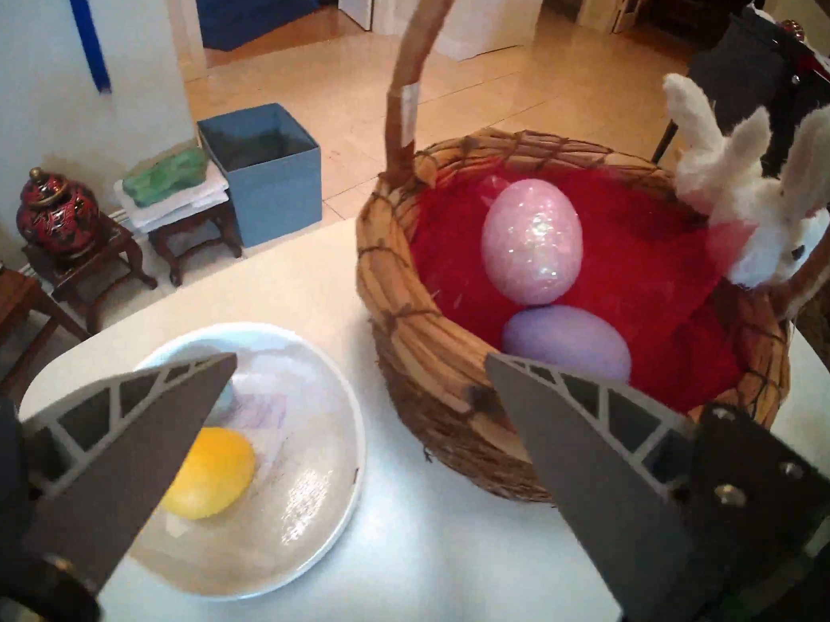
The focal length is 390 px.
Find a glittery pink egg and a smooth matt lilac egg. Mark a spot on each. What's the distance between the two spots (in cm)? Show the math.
Glittery pink egg: pixel (531, 232), depth ≈ 15.1 cm
Smooth matt lilac egg: pixel (568, 342), depth ≈ 14.0 cm
Offset across the image ≈ 4.3 cm
Depth offset = 15.1 - 14.0 = 1.1 cm
Distance = sqrt(offset across the image^2 + depth offset^2) = sqrt(4.3^2 + 1.1^2) = 4.4 cm
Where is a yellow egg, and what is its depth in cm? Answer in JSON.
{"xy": [212, 473], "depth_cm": 17.0}
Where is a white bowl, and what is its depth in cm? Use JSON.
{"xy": [308, 508], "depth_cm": 17.1}
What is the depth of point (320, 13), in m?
3.510
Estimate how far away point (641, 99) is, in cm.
265.0
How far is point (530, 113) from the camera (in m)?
2.295
